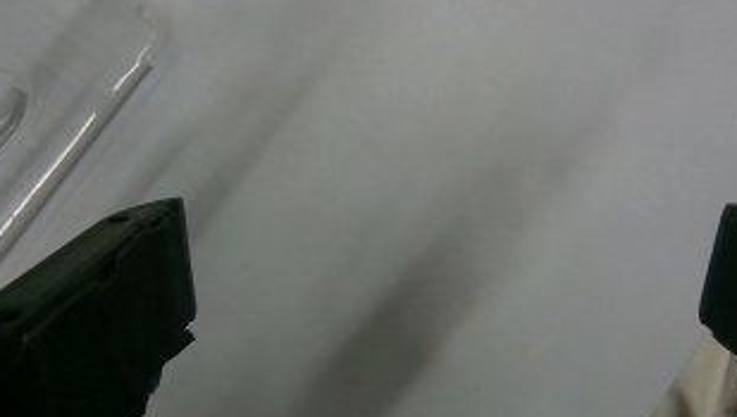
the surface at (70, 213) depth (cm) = 15
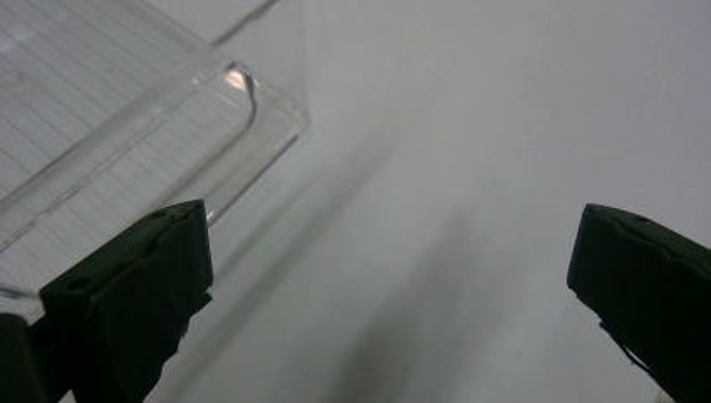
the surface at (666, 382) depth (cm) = 7
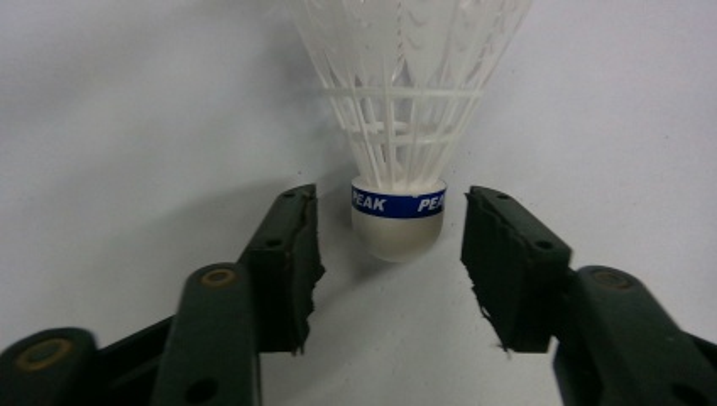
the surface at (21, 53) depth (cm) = 10
